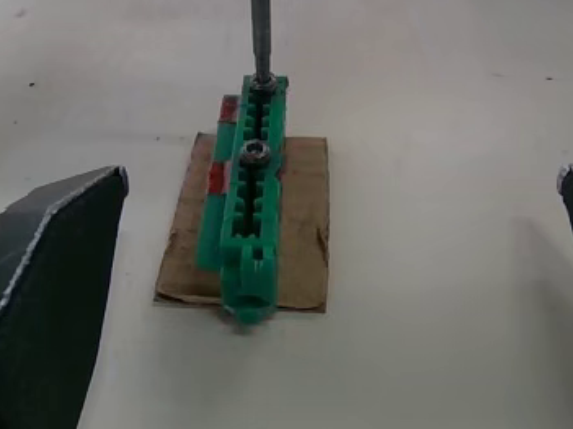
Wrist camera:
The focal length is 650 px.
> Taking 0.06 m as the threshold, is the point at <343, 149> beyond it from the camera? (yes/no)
yes
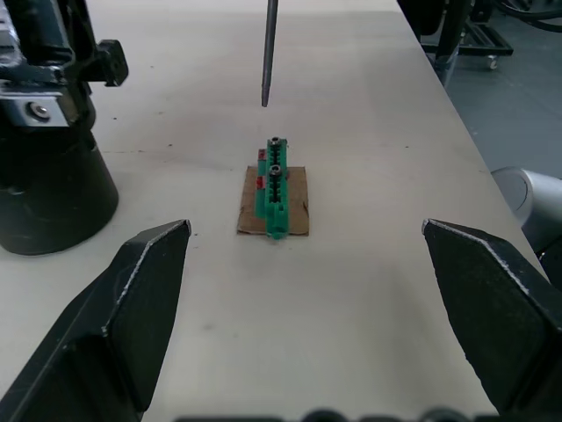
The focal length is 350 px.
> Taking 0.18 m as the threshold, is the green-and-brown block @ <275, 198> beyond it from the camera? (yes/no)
no
